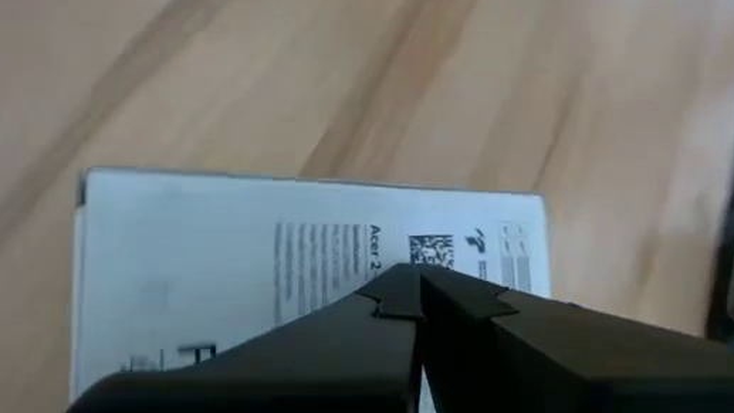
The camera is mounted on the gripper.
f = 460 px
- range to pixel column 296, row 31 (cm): 10
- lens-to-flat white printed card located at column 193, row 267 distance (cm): 9
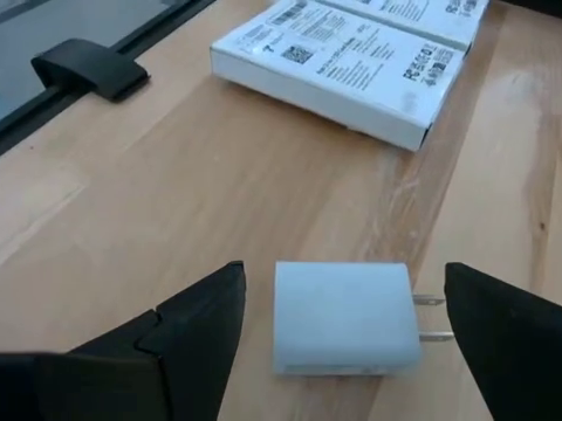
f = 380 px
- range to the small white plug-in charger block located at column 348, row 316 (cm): 11
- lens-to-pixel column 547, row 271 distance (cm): 15
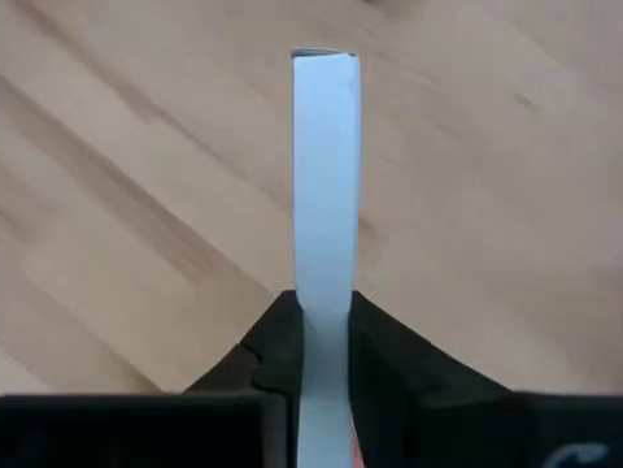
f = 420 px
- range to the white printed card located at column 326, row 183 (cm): 9
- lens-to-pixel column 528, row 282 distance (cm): 29
